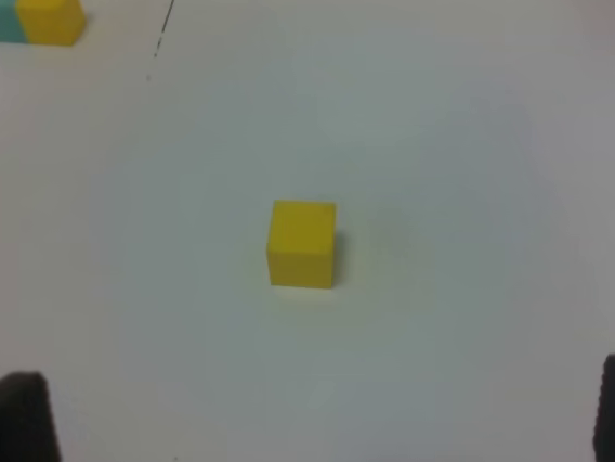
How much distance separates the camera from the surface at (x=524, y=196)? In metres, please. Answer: 0.467 m
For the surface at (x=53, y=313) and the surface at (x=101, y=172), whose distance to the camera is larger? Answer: the surface at (x=101, y=172)
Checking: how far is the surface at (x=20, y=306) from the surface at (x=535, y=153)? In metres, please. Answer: 0.372 m
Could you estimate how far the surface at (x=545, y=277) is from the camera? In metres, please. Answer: 0.425 m
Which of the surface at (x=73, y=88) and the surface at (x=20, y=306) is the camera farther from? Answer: the surface at (x=73, y=88)
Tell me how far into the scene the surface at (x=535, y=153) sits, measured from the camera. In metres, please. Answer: 0.494 m
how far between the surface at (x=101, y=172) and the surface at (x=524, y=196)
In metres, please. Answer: 0.305 m
